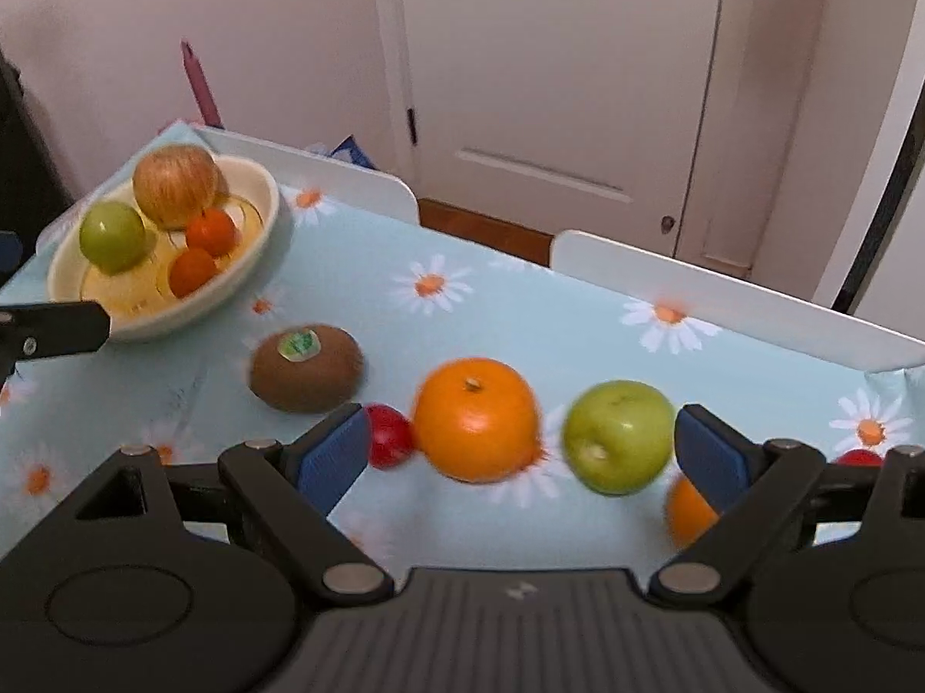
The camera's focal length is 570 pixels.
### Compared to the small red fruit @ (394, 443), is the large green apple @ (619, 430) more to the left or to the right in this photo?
Right.

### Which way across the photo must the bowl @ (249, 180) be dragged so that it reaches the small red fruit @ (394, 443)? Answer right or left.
Right.

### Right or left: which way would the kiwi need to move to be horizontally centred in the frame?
Right.

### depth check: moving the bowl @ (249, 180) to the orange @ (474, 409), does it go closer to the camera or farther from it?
Closer.

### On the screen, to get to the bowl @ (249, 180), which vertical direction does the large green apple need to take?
Up.

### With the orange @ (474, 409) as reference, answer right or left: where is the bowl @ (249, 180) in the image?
Left.

